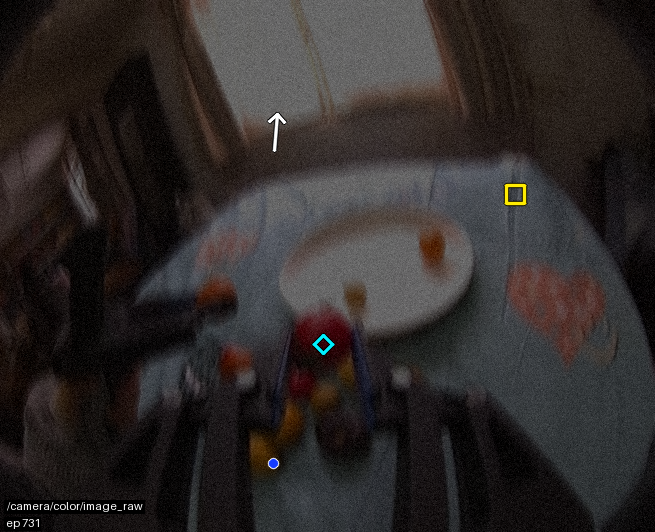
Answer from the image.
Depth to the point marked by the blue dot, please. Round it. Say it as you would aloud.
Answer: sixteen centimetres
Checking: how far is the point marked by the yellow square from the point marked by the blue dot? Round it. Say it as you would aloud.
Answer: fifty-four centimetres
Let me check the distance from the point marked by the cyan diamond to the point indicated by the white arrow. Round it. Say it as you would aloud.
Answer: one hundred thirty-five centimetres
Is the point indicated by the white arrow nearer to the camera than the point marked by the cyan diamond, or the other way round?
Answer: the point marked by the cyan diamond
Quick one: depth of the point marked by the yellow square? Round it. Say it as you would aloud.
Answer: thirty-six centimetres
